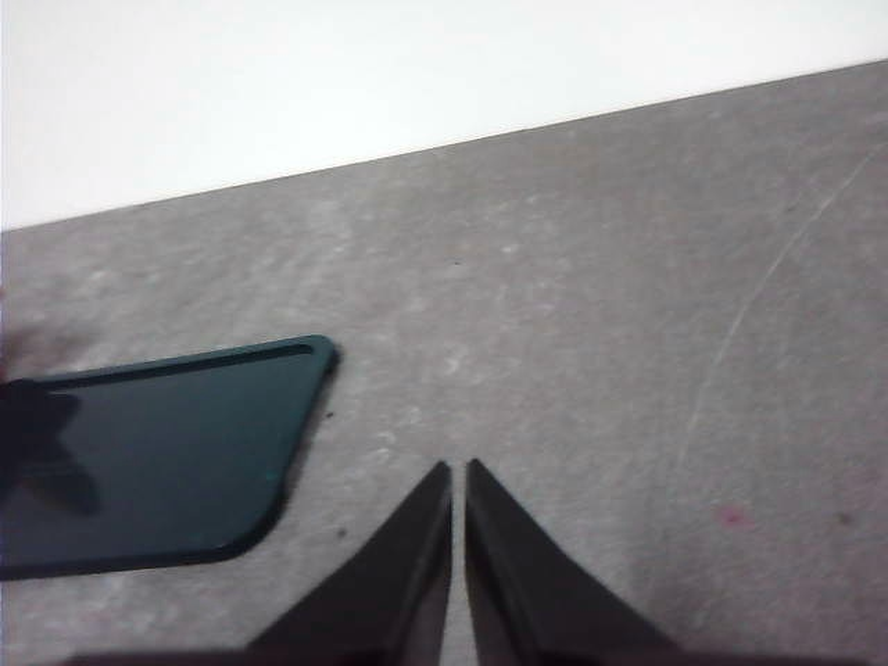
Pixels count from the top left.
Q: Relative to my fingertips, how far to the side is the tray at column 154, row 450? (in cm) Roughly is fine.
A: 17 left
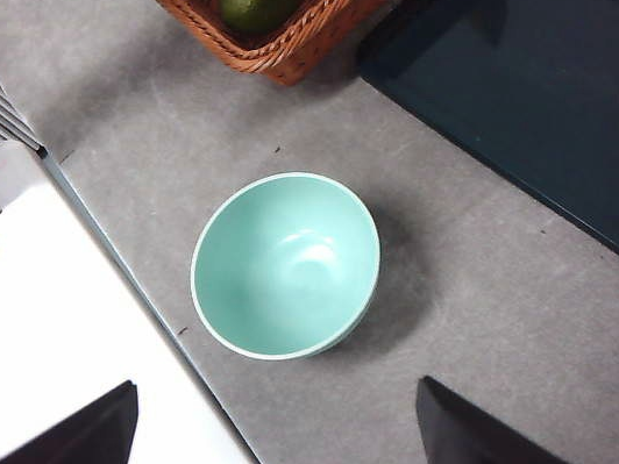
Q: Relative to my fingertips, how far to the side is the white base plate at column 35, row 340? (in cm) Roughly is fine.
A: 20 left
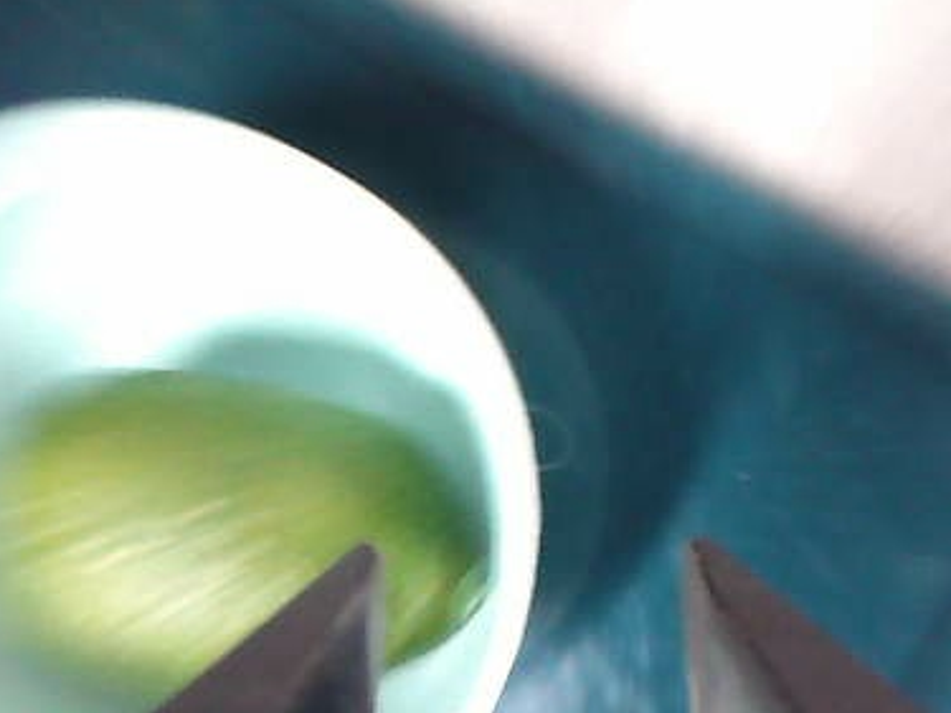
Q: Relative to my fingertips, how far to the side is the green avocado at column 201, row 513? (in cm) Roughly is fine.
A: 5 left
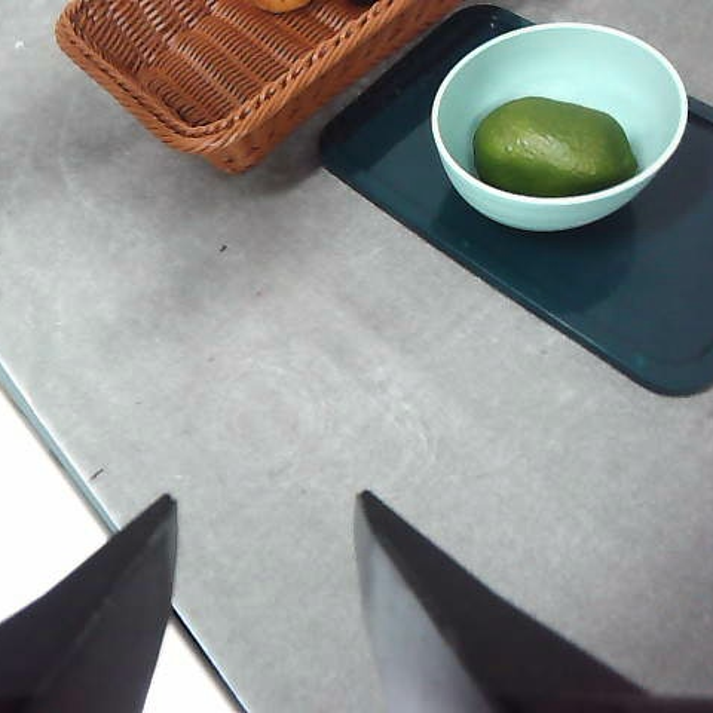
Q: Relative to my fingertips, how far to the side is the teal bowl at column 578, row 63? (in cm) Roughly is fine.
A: 17 right
